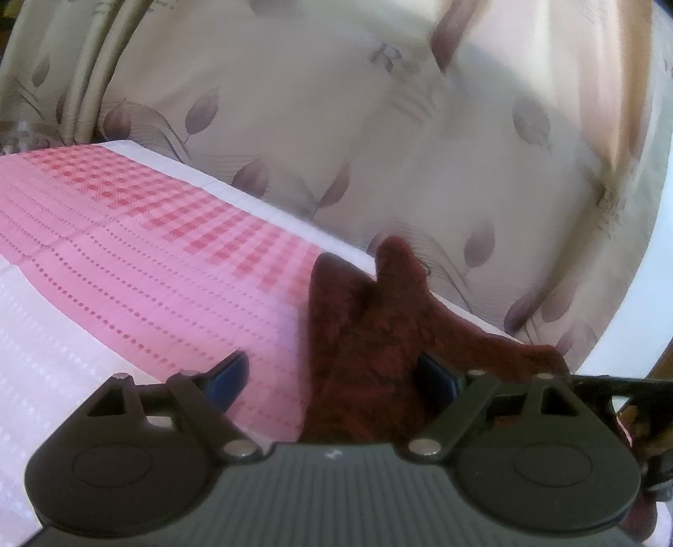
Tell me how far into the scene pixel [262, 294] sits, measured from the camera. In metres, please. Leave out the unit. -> 0.26
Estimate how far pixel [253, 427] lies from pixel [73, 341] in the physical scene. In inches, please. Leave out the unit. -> 4
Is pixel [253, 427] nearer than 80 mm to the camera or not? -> no
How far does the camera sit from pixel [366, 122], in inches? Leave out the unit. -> 16
